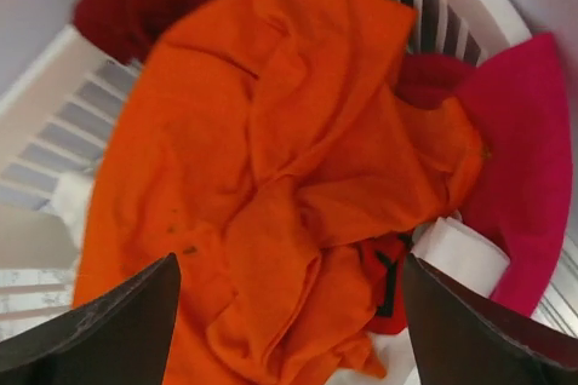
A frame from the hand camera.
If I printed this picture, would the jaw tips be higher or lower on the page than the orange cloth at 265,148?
lower
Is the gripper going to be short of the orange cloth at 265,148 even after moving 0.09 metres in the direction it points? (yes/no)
yes
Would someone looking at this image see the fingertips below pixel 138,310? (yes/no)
no
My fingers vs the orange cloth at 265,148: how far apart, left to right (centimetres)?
1.5 centimetres left
